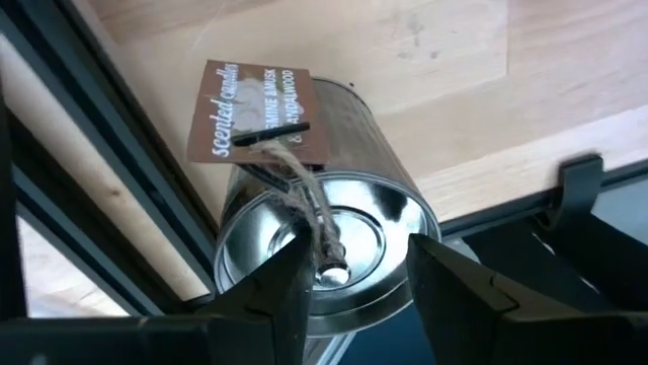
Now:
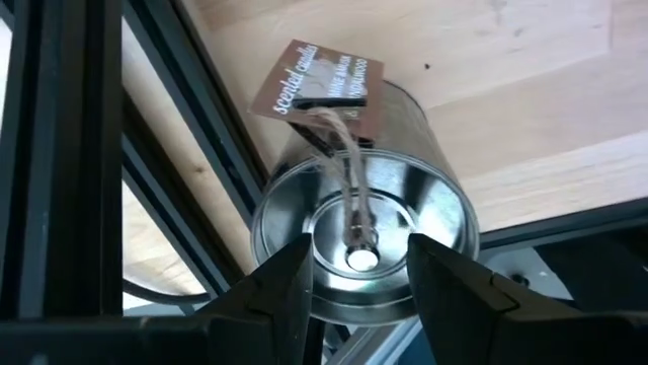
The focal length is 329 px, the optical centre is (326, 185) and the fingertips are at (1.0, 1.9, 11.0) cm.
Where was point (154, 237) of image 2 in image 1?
[61, 268]
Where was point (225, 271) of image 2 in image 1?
[153, 294]
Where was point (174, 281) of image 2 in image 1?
[93, 309]
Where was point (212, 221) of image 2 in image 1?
[134, 244]
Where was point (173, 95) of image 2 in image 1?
[76, 119]
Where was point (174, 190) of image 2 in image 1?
[82, 216]
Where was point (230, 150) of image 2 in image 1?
[150, 173]
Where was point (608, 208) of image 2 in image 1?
[504, 205]
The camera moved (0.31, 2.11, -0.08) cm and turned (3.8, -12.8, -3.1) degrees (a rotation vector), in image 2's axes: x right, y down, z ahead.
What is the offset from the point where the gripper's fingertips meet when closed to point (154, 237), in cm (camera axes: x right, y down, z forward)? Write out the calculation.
Match in image 1: (61, 268)
Lens distortion: small
Corrected for the turn = (61, 268) rotated by (-3.8, 12.8, 3.1) degrees = (158, 268)
Disparity in y = 268 - 237 = 31 px
Pixels from centre = 268 - 185 = 83 px
Depth = (focal length * move down - pixels from centre * move ahead) / disparity = (329 * 2.11 - 83 * (-0.08)) / 31 = (694.19 - (-6.64)) / 31 = 700.83 / 31 = 22.6 cm
Right of the camera: about -12.0 cm
Down from the camera: about 3.6 cm
Offset = (right, down, depth) - fingertips = (-12.0, 3.6, 22.6) - (1.0, 1.9, 11.0) = (-13.0, 1.7, 11.6) cm
Between the fingers? no
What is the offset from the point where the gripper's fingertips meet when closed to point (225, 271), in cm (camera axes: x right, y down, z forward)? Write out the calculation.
Match in image 1: (153, 294)
Lens distortion: small
Corrected for the turn = (153, 294) rotated by (-3.8, 12.8, 3.1) degrees = (230, 301)
Disparity in y = 301 - 271 = 30 px
Pixels from centre = 301 - 185 = 116 px
Depth = (focal length * move down - pixels from centre * move ahead) / disparity = (329 * 2.11 - 116 * (-0.08)) / 30 = (694.19 - (-9.28)) / 30 = 703.47 / 30 = 23.4 cm
Right of the camera = (x - centre x) * depth / focal length = (225 - 326) * 23.4 / 329 = -7.2 cm
Down from the camera = (y - centre y) * depth / focal length = (271 - 185) * 23.4 / 329 = 6.1 cm
Offset = (right, down, depth) - fingertips = (-7.2, 6.1, 23.4) - (1.0, 1.9, 11.0) = (-8.2, 4.2, 12.4) cm
Between the fingers? no
